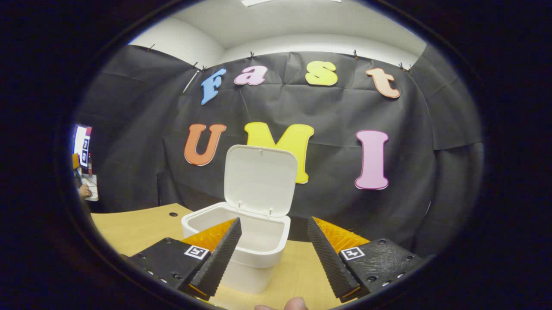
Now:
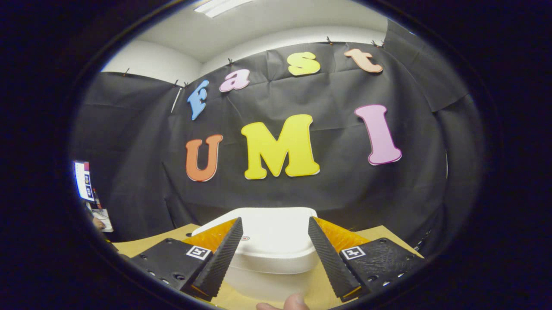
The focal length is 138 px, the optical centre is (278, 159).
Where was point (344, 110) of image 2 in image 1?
[346, 130]
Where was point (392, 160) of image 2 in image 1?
[377, 187]
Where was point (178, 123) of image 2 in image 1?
[187, 104]
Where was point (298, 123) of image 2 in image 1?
[299, 133]
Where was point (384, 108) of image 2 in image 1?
[386, 137]
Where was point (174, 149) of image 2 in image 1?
[177, 128]
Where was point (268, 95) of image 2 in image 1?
[278, 98]
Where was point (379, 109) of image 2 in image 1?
[381, 136]
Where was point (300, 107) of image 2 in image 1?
[306, 117]
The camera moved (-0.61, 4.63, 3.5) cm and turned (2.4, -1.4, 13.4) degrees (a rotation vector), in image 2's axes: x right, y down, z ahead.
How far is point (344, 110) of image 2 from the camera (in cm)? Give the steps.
Same point in image 1: (346, 130)
Lens distortion: too large to triangulate
Depth ≈ 54.1 cm
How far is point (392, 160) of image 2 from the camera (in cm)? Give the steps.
Same point in image 1: (377, 187)
Lens distortion: too large to triangulate
Depth ≈ 42.6 cm
